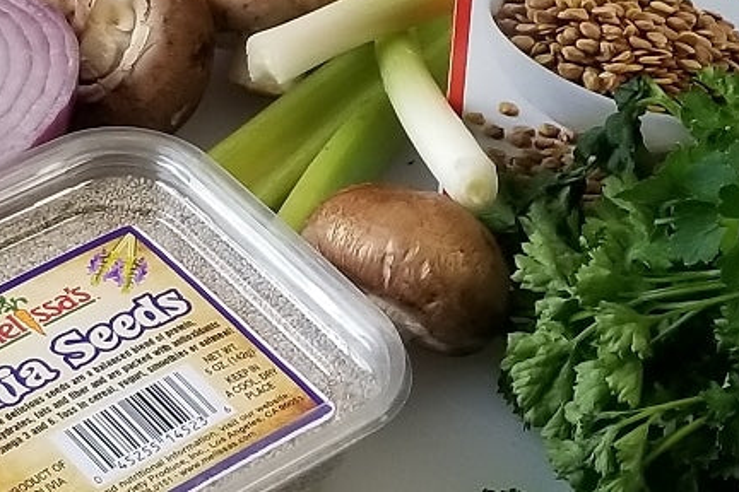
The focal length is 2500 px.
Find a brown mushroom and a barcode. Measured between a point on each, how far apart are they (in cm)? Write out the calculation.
Brown mushroom: pixel (416, 262), depth ≈ 52.6 cm
Barcode: pixel (141, 426), depth ≈ 49.2 cm
Difference in the image plane ≈ 6.3 cm
Depth difference = 52.6 − 49.2 = 3.4 cm
Distance = √(difference in the image plane² + depth difference²) = √(6.3² + 3.4²) = 7.2 cm
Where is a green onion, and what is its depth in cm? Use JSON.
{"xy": [349, 24], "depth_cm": 58.4}
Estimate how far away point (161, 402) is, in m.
0.497
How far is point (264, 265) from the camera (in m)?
0.529
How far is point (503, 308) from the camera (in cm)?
53.7
